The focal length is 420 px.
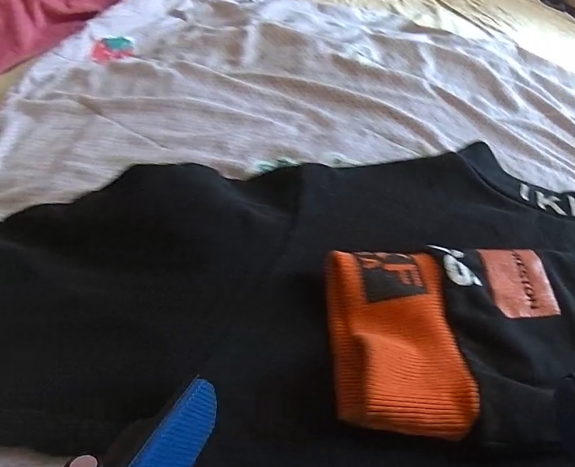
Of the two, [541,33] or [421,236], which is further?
[541,33]

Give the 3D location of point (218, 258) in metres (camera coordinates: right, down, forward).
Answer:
(-0.032, 0.011, 0.189)

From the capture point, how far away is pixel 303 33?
393 mm

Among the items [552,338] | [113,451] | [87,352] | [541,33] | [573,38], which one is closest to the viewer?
[113,451]

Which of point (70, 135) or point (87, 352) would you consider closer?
point (87, 352)

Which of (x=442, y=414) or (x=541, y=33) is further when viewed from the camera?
(x=541, y=33)

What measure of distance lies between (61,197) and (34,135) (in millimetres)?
98

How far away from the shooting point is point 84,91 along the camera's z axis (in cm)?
32.9

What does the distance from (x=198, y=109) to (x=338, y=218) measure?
0.512ft

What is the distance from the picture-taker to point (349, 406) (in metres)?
0.14

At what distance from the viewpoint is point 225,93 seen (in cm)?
32.6

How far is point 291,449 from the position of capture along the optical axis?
5.11 inches

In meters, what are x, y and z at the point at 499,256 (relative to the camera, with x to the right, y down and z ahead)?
(0.113, 0.011, 0.204)

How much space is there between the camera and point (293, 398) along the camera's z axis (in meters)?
0.15

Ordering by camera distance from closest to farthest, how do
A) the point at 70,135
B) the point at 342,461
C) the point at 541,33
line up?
the point at 342,461, the point at 70,135, the point at 541,33

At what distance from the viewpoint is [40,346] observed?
15.3 centimetres

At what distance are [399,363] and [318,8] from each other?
503 mm

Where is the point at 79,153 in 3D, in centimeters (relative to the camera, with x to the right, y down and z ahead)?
(-14.5, -5.5, 25.9)

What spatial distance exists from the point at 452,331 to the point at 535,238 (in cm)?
10.5

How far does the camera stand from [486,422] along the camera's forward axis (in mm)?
134

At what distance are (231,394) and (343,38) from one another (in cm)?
38.2

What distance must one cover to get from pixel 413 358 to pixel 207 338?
83 mm

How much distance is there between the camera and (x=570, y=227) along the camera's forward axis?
0.766ft
